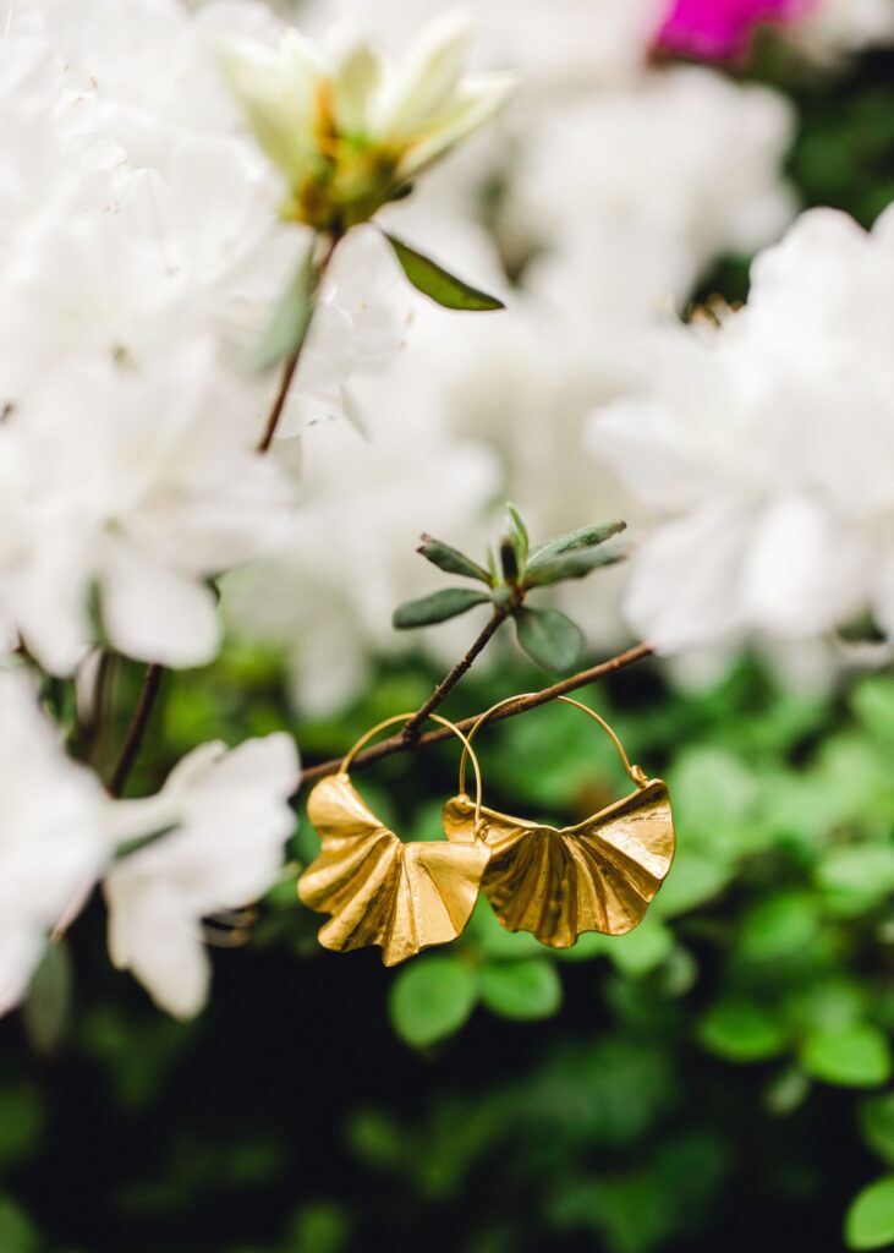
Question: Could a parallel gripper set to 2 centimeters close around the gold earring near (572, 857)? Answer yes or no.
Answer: No.

